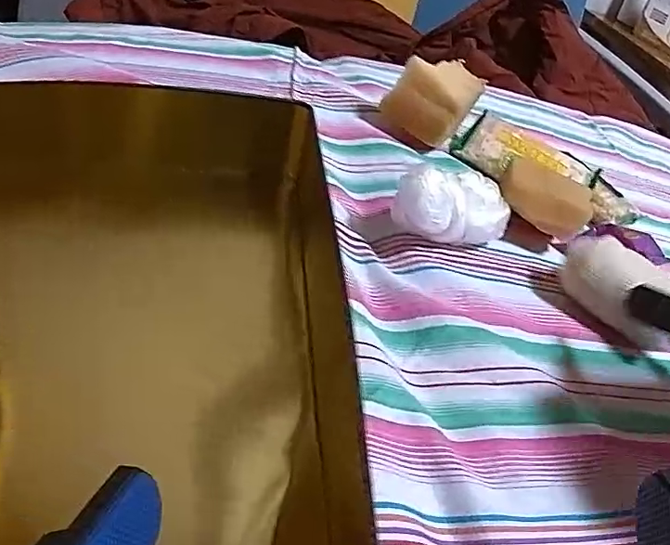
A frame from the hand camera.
| straight-line distance the surface at 516,296 to the surface at 125,523 | 25.7 centimetres. |
| lens-to-surface at 125,523 distance | 9.7 centimetres. |
| camera proximity the surface at 271,395 vs the surface at 238,6 | The surface at 271,395. |
| estimated 3D distance, the surface at 512,523 to the surface at 238,6 | 88.4 centimetres. |
| the surface at 512,523 vs the surface at 516,296 nearer camera | The surface at 512,523. |
